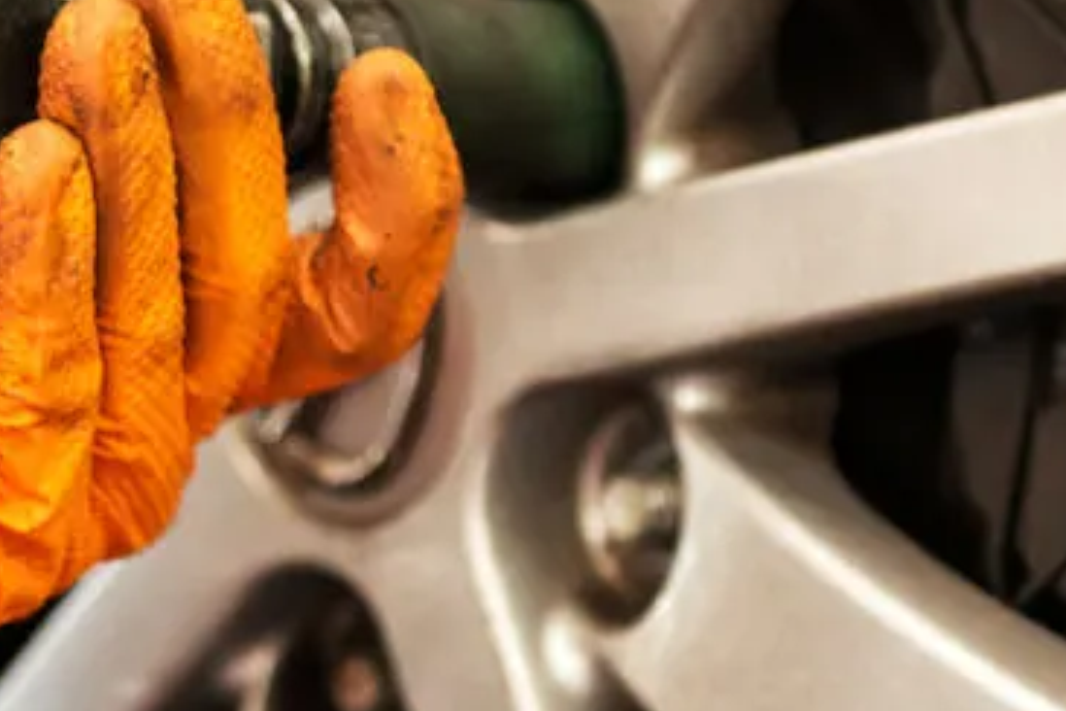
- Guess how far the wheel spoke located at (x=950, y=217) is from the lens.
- 53.2 cm.
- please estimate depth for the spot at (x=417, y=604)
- 60.1 cm.
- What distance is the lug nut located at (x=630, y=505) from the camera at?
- 59.0 cm.
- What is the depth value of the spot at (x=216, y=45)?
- 50.4 cm.
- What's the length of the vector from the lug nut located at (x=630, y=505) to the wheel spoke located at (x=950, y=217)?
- 8.0 cm.
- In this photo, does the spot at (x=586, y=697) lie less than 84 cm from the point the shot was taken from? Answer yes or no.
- Yes.
